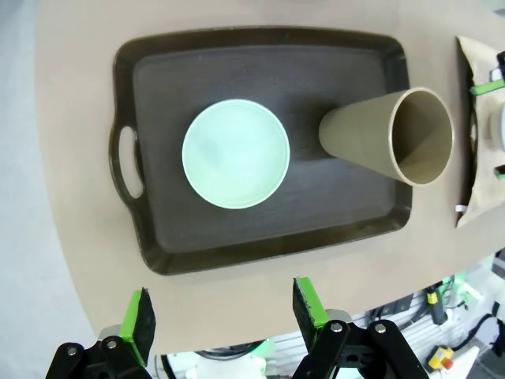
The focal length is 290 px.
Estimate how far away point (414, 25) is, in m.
0.355
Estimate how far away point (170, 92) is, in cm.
32.1
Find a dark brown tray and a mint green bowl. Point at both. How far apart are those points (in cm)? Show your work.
Dark brown tray: pixel (237, 55), depth ≈ 32.5 cm
Mint green bowl: pixel (235, 152), depth ≈ 34.3 cm
Offset across the image ≈ 12.1 cm
Depth offset = 34.3 − 32.5 = 1.8 cm
Distance = √(offset across the image² + depth offset²) = √(12.1² + 1.8²) = 12.2 cm
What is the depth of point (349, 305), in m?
0.442
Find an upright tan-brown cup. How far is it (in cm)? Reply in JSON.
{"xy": [387, 138], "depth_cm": 20.5}
